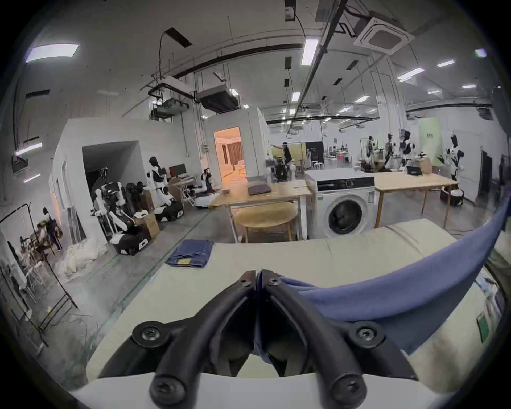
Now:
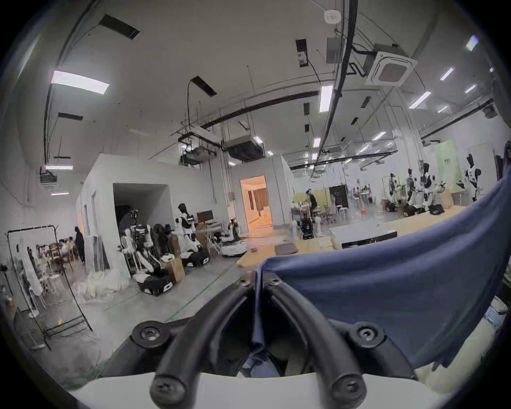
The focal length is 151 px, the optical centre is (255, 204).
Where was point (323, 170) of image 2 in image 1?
[300, 127]
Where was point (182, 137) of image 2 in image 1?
[152, 90]
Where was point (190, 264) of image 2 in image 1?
[164, 218]
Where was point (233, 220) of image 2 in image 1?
[206, 170]
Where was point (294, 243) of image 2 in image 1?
[268, 184]
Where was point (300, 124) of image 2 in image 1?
[280, 78]
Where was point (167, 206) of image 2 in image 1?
[138, 162]
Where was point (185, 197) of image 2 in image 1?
[157, 152]
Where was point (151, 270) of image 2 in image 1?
[125, 229]
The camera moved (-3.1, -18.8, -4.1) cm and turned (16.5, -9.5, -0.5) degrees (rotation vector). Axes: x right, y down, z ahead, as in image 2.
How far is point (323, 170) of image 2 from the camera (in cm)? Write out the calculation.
Match in image 1: (300, 127)
Lens distortion: too large to triangulate
Depth by eye ≈ 831.9 cm
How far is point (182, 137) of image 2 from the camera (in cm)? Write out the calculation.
Match in image 1: (152, 90)
Lens distortion: too large to triangulate
Depth by eye ≈ 395.1 cm
